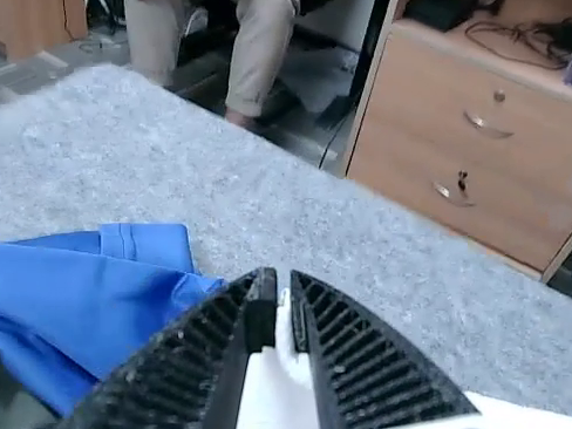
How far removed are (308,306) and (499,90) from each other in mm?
975

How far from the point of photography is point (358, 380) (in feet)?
0.302

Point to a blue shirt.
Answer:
(48, 293)

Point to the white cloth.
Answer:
(274,387)

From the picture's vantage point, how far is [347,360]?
0.097 metres

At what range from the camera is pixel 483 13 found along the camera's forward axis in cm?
111.3

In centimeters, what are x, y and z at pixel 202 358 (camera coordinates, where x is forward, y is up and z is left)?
(9.8, -2.6, 1.5)

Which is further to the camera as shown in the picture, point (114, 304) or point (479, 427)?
point (114, 304)

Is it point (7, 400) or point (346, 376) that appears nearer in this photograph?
point (346, 376)

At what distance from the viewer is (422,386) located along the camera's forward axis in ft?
0.294

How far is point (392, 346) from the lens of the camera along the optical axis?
0.099m

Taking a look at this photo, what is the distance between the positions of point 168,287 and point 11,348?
0.092 meters

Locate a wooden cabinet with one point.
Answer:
(506, 138)

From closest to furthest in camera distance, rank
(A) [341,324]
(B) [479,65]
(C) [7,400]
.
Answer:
(A) [341,324] < (C) [7,400] < (B) [479,65]

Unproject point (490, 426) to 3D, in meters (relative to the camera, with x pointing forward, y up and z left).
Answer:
(0.077, -0.030, -0.029)

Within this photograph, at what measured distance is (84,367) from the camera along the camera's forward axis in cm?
30.7

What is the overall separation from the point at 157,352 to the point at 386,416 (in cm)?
4.2

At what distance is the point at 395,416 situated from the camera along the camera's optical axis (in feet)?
0.275

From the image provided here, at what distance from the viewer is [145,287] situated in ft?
1.111

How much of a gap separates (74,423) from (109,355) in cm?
24.7
